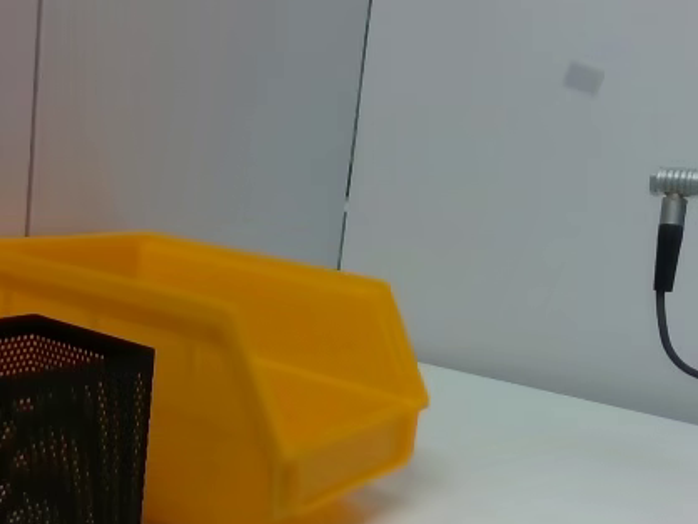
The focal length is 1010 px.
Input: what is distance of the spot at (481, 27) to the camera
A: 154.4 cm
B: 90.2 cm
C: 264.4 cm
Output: B
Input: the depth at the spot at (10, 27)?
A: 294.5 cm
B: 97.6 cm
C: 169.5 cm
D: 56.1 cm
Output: D
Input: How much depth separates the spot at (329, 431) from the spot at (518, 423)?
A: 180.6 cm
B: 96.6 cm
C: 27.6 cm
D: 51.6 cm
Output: C
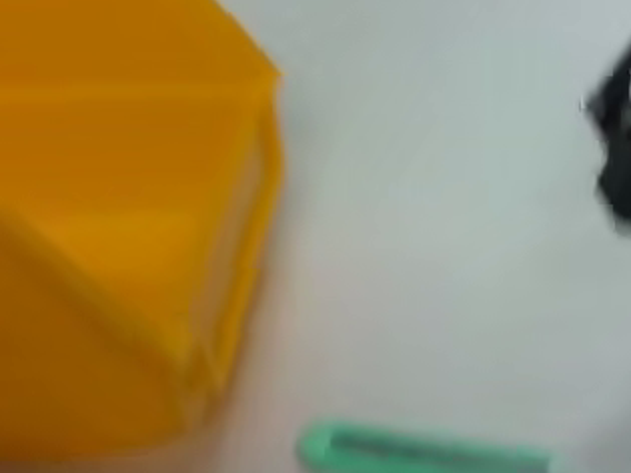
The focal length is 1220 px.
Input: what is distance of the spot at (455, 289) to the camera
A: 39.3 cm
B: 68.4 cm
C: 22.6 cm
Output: A
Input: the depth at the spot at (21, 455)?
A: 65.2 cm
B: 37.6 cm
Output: B
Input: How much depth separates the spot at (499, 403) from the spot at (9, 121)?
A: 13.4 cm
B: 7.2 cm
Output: B
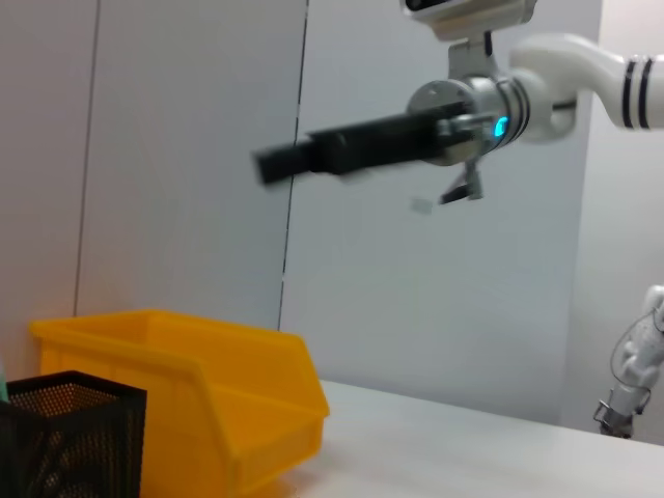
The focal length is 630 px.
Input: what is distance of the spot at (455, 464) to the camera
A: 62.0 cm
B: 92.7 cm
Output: A
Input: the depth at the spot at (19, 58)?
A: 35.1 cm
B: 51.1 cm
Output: B
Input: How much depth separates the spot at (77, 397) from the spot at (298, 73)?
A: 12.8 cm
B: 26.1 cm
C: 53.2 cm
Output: C
